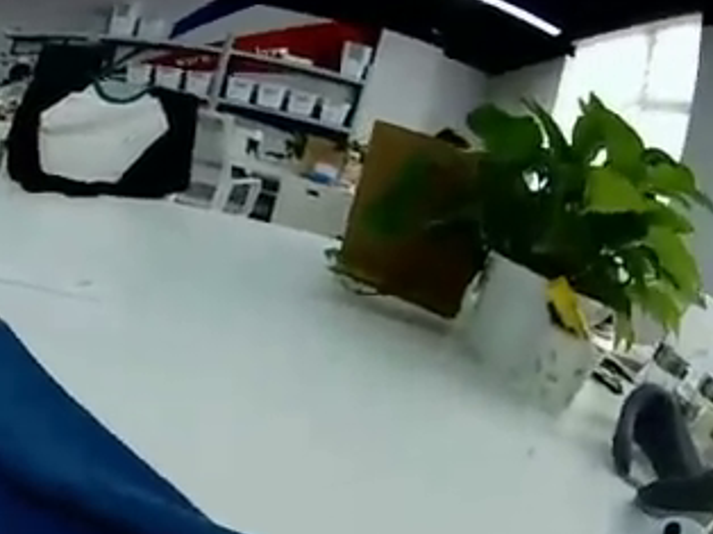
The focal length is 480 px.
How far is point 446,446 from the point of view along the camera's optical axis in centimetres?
34.7

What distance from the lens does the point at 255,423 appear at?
0.294 meters

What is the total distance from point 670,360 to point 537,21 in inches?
147.42

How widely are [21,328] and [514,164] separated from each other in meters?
0.524

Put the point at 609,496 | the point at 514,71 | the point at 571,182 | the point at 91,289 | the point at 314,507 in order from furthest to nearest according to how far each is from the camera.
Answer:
the point at 514,71
the point at 571,182
the point at 91,289
the point at 609,496
the point at 314,507

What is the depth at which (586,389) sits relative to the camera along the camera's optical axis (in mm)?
630

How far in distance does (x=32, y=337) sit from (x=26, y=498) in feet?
0.585

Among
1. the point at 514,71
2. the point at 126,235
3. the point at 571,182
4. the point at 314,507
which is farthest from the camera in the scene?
the point at 514,71

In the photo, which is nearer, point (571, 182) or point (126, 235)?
point (571, 182)

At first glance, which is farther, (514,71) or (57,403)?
(514,71)

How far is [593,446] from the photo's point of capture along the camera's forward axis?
441mm

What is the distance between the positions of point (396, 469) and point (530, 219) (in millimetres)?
336

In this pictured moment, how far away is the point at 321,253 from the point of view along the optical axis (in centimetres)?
86.9

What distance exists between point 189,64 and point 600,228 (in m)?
5.101

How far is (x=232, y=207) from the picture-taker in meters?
2.523

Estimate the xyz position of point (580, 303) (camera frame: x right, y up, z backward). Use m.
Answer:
(0.257, -0.029, -0.507)

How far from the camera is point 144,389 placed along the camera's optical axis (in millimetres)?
288

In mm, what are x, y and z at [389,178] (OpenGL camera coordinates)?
(53, 138, -737)

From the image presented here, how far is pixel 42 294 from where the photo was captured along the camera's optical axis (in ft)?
1.222

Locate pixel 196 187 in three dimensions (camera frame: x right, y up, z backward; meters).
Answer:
(-0.813, 0.437, -2.391)

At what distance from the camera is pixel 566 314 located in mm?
501

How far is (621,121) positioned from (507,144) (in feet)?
0.479

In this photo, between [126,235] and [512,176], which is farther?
[126,235]
